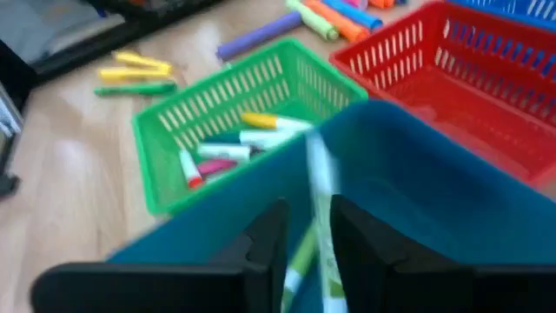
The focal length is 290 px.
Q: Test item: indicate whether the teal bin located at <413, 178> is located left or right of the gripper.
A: right
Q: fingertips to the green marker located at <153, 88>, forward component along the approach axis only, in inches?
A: 10.2
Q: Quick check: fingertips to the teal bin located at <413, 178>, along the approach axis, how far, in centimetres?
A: 6.3
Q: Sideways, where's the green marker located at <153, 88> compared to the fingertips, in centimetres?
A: left by 16.5
